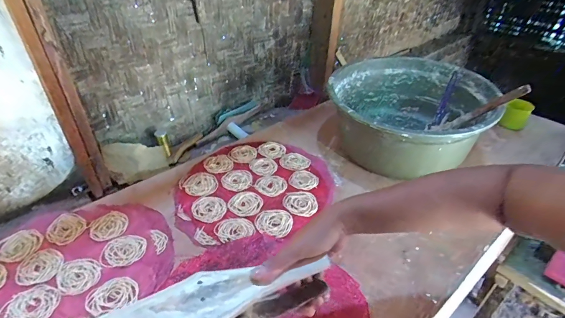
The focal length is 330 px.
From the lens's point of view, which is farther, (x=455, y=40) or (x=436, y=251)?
(x=455, y=40)

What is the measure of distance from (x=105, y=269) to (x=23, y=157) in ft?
1.209

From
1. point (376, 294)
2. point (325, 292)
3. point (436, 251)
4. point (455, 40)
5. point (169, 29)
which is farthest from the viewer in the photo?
point (455, 40)

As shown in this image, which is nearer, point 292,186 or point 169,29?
point 292,186

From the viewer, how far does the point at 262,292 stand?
351 millimetres

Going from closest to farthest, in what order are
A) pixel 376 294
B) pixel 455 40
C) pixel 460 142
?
pixel 376 294 < pixel 460 142 < pixel 455 40

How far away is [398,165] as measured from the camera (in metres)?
0.781

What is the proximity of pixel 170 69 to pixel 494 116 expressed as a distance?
825 mm

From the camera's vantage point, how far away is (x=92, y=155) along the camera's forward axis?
0.814 m

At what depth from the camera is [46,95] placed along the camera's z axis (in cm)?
71.8

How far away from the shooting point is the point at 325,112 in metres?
1.025

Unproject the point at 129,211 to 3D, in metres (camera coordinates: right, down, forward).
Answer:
(-0.331, 0.113, 0.713)

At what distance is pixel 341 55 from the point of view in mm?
1266

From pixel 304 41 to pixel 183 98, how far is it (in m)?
0.491

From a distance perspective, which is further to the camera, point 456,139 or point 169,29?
point 169,29

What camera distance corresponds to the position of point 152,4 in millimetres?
830

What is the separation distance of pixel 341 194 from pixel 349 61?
0.721 meters

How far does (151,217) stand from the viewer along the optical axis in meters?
0.706

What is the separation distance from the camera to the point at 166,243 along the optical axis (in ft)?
2.143

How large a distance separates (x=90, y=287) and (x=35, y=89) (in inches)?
17.20

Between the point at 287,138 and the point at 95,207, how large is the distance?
51.0 cm

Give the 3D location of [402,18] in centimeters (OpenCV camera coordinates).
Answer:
(51.2, -60.2, 141.5)

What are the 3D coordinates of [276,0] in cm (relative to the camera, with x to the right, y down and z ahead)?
(-2.0, -51.6, 107.5)
